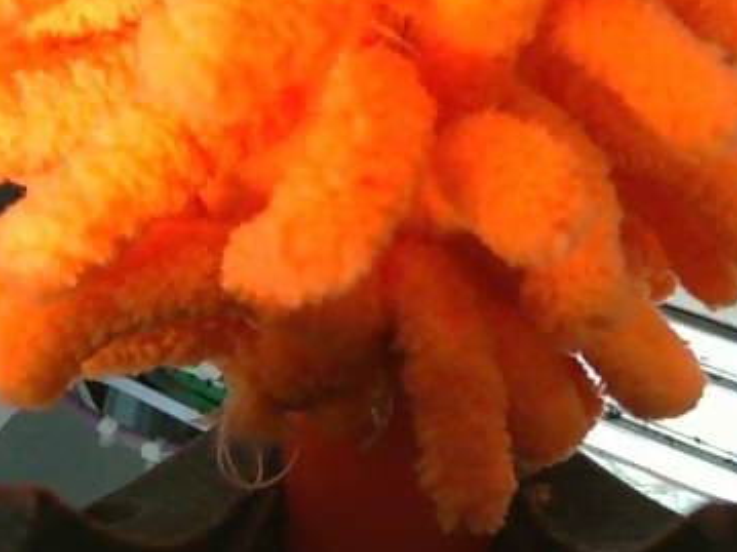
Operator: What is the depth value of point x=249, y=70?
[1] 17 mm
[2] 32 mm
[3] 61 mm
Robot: 3
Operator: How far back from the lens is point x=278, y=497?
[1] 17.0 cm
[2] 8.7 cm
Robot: 2
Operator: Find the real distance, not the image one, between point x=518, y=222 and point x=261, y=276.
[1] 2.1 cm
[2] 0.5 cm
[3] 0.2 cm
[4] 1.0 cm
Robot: 1
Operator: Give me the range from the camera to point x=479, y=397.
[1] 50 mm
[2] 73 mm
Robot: 2
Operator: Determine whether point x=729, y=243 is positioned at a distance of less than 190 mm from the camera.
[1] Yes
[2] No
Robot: 1
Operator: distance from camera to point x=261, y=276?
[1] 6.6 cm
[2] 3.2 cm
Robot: 1
